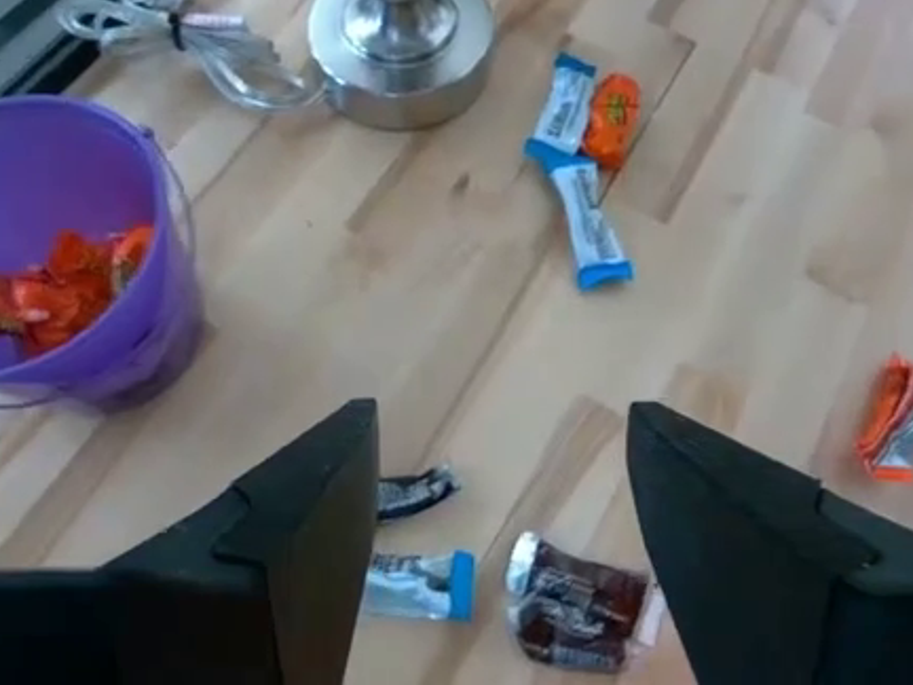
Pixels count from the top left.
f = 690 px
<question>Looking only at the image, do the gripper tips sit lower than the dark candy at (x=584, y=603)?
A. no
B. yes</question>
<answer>A</answer>
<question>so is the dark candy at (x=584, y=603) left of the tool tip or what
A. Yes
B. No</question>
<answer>B</answer>
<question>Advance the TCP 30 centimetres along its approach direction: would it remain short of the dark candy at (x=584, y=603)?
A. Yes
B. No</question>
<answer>B</answer>
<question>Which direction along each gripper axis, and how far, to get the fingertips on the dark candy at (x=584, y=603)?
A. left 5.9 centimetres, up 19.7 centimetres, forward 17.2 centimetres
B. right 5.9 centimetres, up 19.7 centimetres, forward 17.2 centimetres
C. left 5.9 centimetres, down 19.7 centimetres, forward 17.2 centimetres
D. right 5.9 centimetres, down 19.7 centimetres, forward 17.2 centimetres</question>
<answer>D</answer>
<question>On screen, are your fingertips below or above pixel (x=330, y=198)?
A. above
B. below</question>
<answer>B</answer>
